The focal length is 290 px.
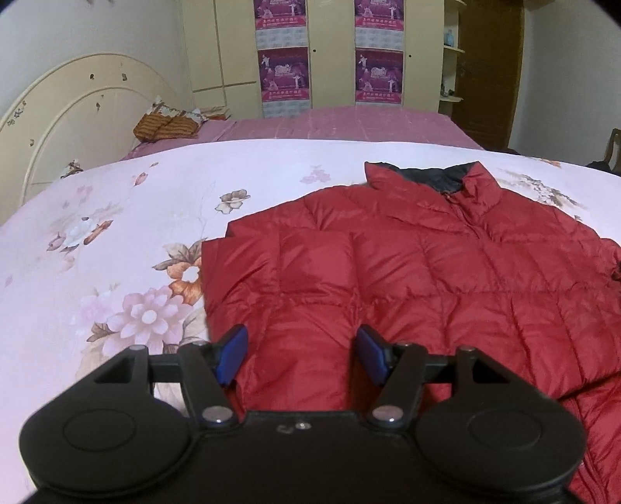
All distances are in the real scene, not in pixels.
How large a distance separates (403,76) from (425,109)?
1.124ft

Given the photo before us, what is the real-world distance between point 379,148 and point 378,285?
0.334m

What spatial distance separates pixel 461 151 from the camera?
1.537ft

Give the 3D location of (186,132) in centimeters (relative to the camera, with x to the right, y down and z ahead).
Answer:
(-65.5, -73.3, 138.3)

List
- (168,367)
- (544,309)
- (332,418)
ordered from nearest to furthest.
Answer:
(332,418) → (168,367) → (544,309)

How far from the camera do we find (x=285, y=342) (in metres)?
0.155

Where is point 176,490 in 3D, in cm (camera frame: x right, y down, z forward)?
(-2.4, 4.2, 3.7)

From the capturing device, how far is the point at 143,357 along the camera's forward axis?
83mm

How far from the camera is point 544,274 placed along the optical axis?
0.201m

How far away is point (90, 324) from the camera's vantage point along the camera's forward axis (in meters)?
0.191

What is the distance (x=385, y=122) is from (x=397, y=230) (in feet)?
4.810

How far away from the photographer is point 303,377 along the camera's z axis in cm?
13.7

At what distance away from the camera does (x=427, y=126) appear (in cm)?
138.6

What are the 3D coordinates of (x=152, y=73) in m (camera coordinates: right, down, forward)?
(-0.934, -1.164, 1.293)

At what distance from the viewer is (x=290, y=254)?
20.5 cm

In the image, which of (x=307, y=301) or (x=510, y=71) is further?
(x=510, y=71)

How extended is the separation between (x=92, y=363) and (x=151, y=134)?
153.3cm

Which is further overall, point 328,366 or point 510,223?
point 510,223

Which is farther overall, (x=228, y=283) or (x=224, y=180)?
(x=224, y=180)

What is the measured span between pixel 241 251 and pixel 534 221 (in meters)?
0.326

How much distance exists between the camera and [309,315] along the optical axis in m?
0.170

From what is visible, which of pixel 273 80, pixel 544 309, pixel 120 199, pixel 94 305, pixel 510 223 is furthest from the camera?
pixel 273 80

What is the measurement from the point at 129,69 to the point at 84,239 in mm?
1441
